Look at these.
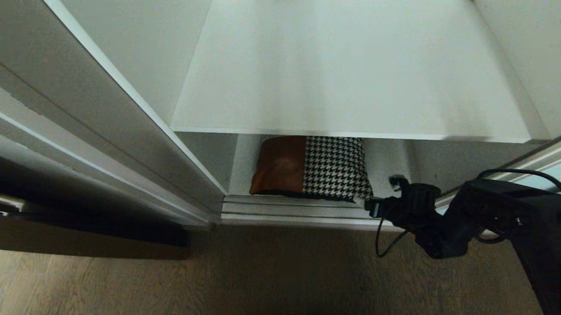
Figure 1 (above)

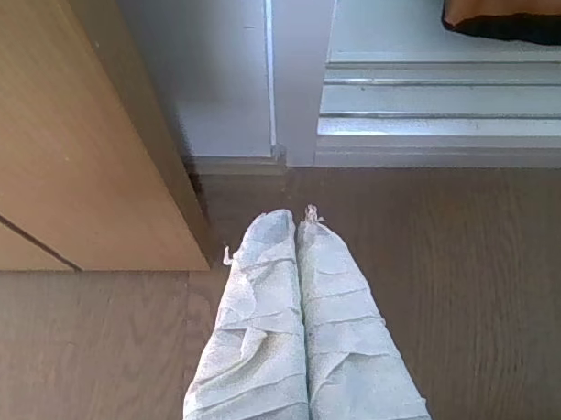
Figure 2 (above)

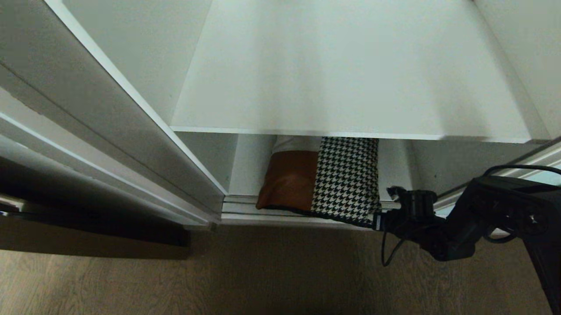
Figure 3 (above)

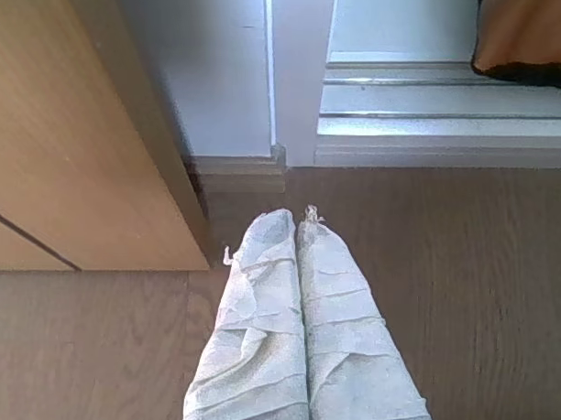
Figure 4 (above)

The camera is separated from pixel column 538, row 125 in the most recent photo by 28 in.
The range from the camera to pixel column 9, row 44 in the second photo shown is 10 in.
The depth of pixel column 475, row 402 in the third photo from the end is 26 in.
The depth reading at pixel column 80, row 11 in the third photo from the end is 10 in.
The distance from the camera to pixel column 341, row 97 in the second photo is 28 in.
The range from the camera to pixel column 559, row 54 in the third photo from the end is 28 in.
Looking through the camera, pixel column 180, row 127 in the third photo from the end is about 24 in away.
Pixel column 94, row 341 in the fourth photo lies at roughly 27 in from the camera.
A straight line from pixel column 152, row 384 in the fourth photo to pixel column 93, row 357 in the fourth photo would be 3 in long.
